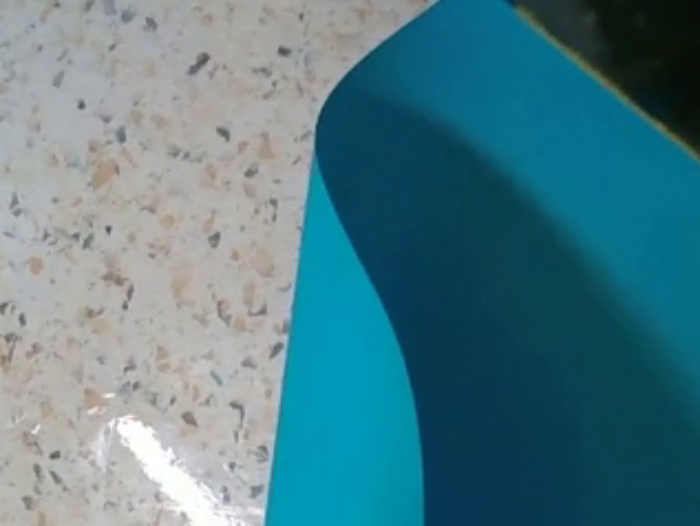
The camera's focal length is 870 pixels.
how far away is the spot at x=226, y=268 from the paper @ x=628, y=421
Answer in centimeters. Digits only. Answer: 7
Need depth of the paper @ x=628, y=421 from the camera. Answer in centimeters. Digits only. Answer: 11
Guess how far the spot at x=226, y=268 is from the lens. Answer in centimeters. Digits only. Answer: 14
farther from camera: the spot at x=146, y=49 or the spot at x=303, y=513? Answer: spot at x=146, y=49
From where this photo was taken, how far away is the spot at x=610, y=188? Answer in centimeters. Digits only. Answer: 12
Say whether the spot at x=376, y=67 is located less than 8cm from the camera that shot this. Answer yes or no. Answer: no
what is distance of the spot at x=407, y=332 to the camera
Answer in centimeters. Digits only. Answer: 13
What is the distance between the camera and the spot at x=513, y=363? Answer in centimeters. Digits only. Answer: 12
